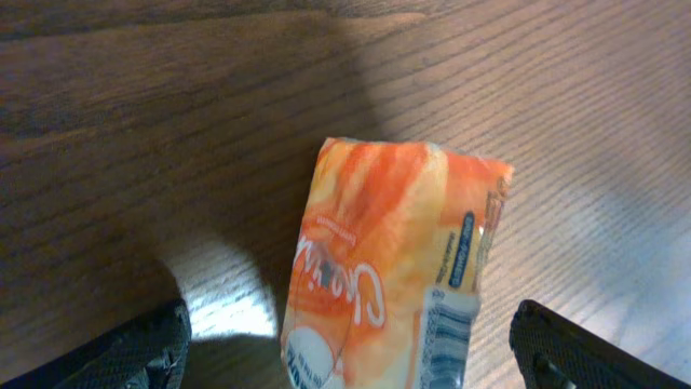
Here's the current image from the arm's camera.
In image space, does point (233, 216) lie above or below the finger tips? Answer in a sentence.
Point (233, 216) appears above the finger tips in the picture.
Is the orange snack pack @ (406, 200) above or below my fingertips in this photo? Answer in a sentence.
In the photo, the orange snack pack @ (406, 200) is above the fingertips.
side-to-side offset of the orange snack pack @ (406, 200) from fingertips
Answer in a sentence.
With respect to the gripper tips, the lateral displacement of the orange snack pack @ (406, 200) is 1.1 cm to the right.
